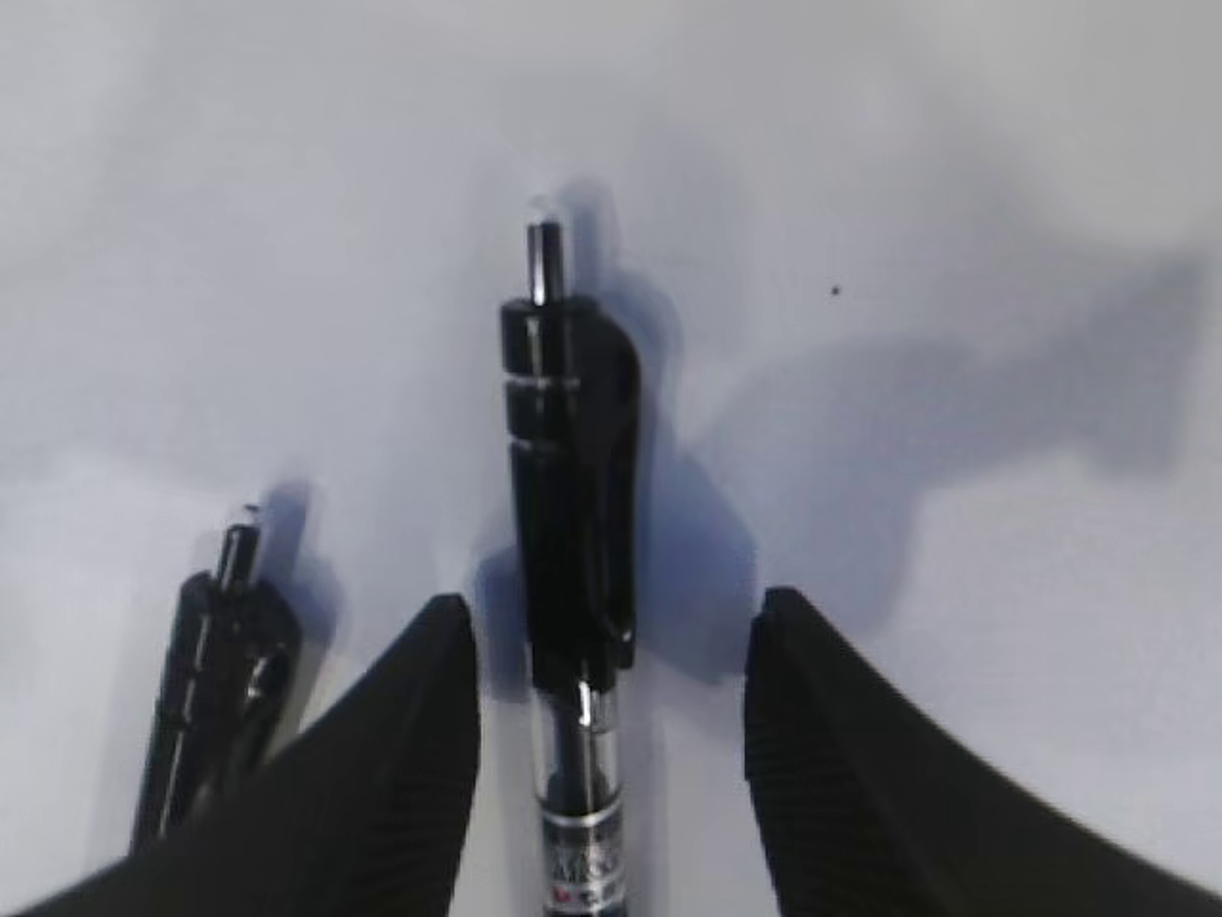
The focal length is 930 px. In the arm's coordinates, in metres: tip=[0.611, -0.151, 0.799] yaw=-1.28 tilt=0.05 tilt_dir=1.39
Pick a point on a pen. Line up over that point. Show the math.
Pen: at (569, 362)
Spot straight below the gripper: (605, 619)
Gap right in the image ≈ -0.004 m
Gap up in the image ≈ 0.036 m
Image right, in the arm's axes = (cos(yaw), sin(yaw)) = (cos(-1.28), sin(-1.28)) = (0.287, -0.958)
Image up, in the arm's axes = (-sin(yaw), cos(yaw)) = (0.958, 0.287)
Move = gap right × image right + gap up × image up = -0.004 × (0.287, -0.958) + 0.036 × (0.958, 0.287) = (0.033, 0.014) m
Target = tip + move = (0.611, -0.151) + (0.033, 0.014) = (0.644, -0.137) m
Length of the move = √(0.033² + 0.014²) = 0.036 m
Lined up before moving (within 0.02 m)? 0.036 ≥ 0.02, so no
